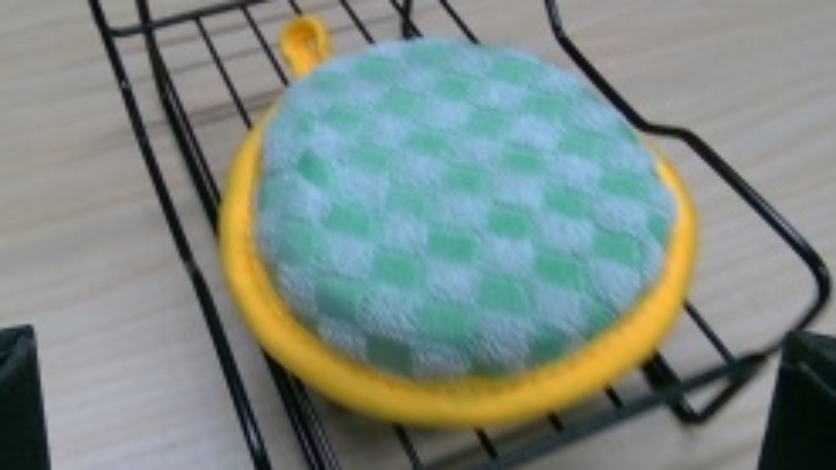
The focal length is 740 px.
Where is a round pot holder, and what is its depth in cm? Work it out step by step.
Pixel: (462, 235)
Edges: (223, 199), (691, 272)
Size in the image = √((691 − 223)² + (272 − 199)²) = 474 px
Actual size ≈ 11.7 cm
Depth = focal length × actual size ÷ size in the image = 740 × 11.7 ÷ 474 = 18.3 cm
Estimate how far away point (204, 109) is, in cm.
28.7
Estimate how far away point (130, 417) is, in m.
0.216
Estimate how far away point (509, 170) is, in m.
0.178
